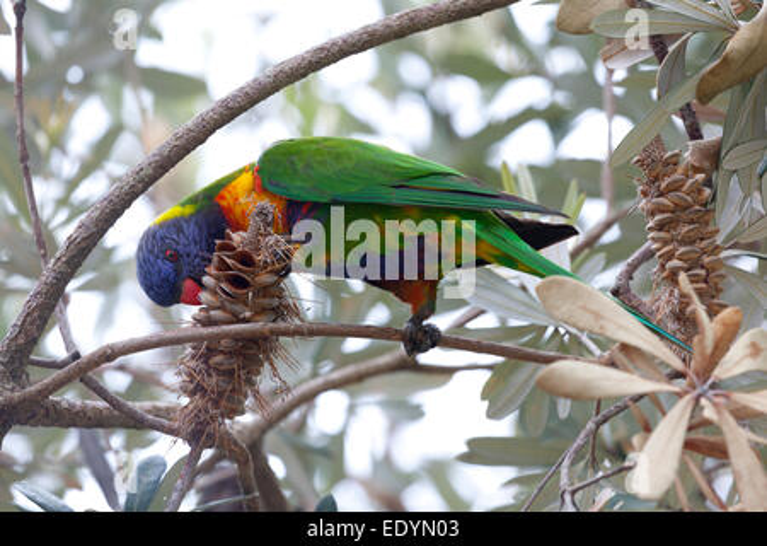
What gripper opening do I need for the banksia cone @ (234, 304)? No need to be exact. Answer: 46 millimetres
Along its longest axis, how long is the rainbow lorikeet? No need to be exact. Answer: 295 millimetres
From end to end, how long is the banksia cone @ (234, 304)? No need to be exact. Answer: 116 millimetres
How far does the camera sit from the banksia cone @ (234, 304)? No need to be exact. Answer: 567 millimetres
